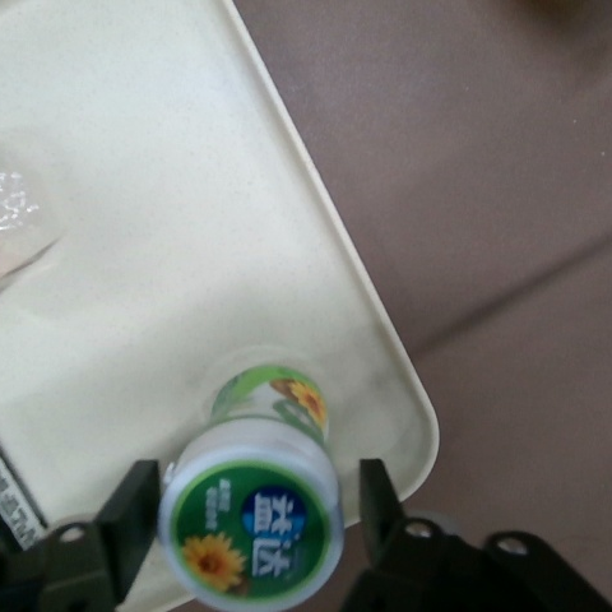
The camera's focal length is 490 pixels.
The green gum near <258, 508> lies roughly 21 millimeters from the fingertips.
